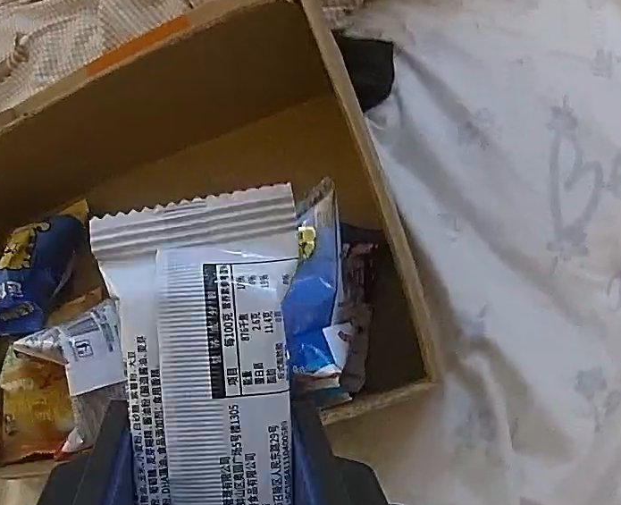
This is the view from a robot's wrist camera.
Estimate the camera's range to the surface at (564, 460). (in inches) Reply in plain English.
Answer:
Looking through the camera, the surface at (564, 460) is about 8.7 in away.
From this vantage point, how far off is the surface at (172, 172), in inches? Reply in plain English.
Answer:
The surface at (172, 172) is at a depth of 13.5 in.
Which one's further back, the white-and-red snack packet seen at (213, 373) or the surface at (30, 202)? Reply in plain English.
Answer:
Of the two, the white-and-red snack packet seen at (213, 373) and the surface at (30, 202), the farther is the surface at (30, 202).
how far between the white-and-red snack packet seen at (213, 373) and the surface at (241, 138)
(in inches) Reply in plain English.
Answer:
The straight-line distance between the white-and-red snack packet seen at (213, 373) and the surface at (241, 138) is 9.9 in.
